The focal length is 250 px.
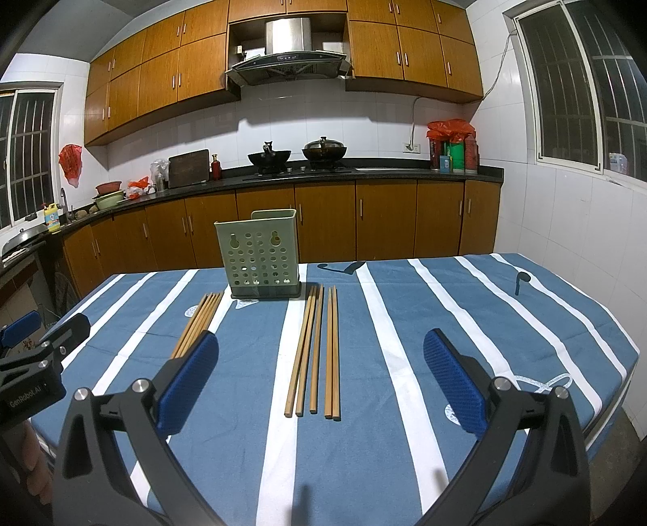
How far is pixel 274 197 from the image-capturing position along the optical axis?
58.51 inches

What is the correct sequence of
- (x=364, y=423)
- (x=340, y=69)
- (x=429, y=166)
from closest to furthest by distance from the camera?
(x=364, y=423), (x=340, y=69), (x=429, y=166)

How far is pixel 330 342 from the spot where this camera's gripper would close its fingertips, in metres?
0.195

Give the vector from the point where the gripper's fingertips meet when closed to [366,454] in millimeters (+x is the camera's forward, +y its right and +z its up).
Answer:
(40, 39, -132)

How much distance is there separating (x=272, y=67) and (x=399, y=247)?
62.32 inches

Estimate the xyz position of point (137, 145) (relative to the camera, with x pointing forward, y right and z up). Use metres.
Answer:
(1.745, -1.829, 1.173)

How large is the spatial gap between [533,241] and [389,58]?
163.3cm

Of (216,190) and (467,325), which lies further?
(216,190)

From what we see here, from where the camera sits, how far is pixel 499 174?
4.778 ft

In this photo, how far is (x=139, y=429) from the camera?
1.71 inches

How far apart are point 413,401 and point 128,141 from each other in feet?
9.499

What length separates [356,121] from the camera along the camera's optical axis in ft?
5.947

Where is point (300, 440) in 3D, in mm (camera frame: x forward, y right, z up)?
(186, -19, -162)

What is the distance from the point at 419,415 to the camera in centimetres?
20.0

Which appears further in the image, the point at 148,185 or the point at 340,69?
the point at 148,185

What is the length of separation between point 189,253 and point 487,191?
7.321 ft

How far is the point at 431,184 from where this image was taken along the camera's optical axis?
1.480m

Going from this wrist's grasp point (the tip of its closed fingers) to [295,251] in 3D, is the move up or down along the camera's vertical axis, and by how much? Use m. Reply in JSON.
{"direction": "up", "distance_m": 0.056}

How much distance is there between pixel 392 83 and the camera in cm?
146.1

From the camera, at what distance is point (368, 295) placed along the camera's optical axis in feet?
1.399

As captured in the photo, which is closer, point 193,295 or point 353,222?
point 193,295

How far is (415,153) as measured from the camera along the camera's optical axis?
1.912 meters

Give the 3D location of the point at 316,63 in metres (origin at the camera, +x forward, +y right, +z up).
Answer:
(1.332, -0.034, 1.414)

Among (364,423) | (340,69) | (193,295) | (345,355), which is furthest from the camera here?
(340,69)

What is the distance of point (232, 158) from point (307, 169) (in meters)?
0.717

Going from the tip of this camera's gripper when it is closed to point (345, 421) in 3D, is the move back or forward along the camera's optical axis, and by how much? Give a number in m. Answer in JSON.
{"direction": "forward", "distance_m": 0.075}

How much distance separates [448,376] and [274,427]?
187 millimetres
